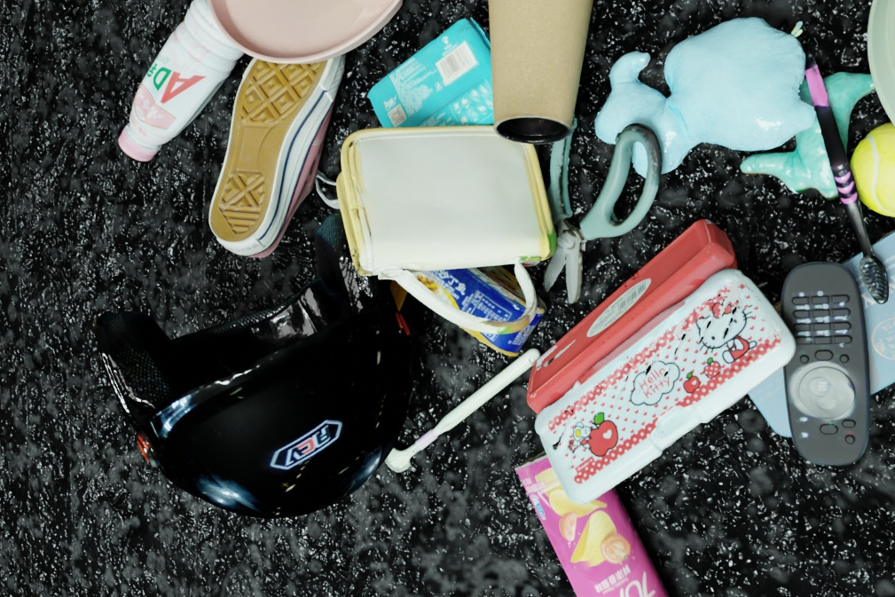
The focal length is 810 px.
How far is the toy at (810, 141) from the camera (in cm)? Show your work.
Endpoints: (836, 72), (795, 192)
True size ≈ 9.3 cm
Apparent size = √((836 − 795)² + (192 − 72)²) = 127 px
Depth = focal length × true size / apparent size = 810 × 9.3 / 127 = 59.3 cm
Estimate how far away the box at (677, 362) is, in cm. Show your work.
Endpoints: (545, 453), (762, 292)
True size ≈ 20.2 cm
Apparent size = √((762 − 545)² + (453 − 292)²) = 270 px
Depth = focal length × true size / apparent size = 810 × 20.2 / 270 = 60.6 cm
